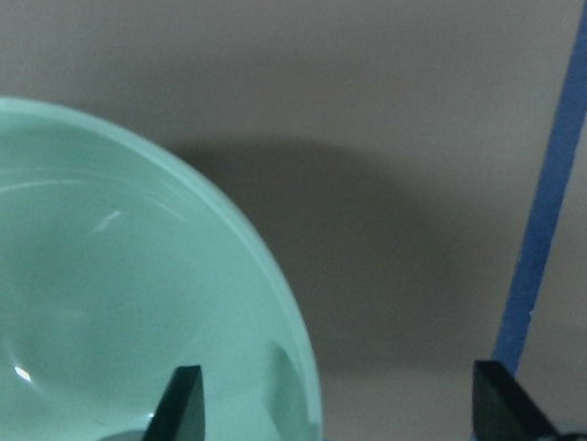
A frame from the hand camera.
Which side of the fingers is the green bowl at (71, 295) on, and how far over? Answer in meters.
left 0.091
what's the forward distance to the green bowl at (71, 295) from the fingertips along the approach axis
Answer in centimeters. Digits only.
3.0
